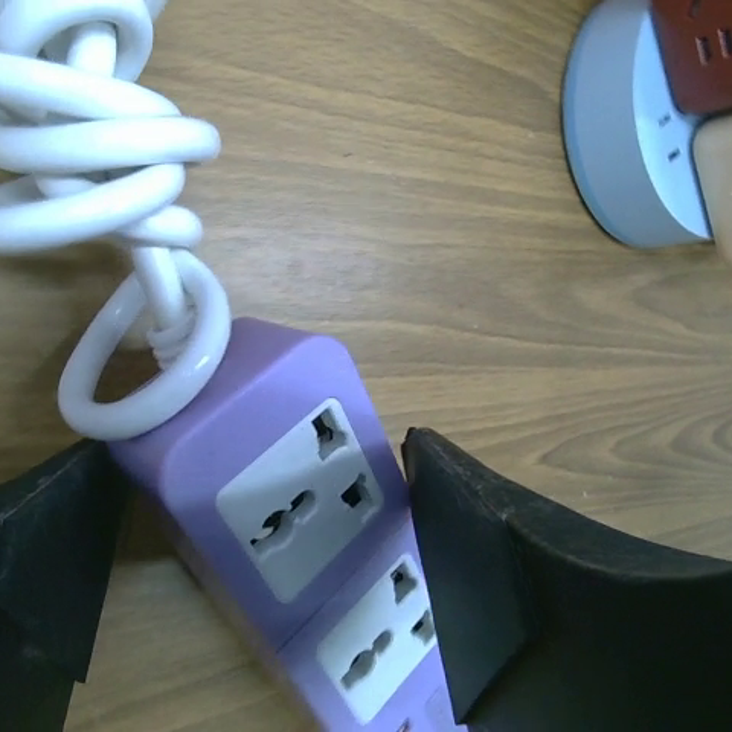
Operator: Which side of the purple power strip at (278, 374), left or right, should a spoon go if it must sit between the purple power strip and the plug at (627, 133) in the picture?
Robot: right
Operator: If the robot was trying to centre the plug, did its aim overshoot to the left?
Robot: yes
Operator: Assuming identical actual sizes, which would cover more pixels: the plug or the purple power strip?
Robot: the purple power strip
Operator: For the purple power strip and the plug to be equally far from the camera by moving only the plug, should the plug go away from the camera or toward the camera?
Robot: toward the camera
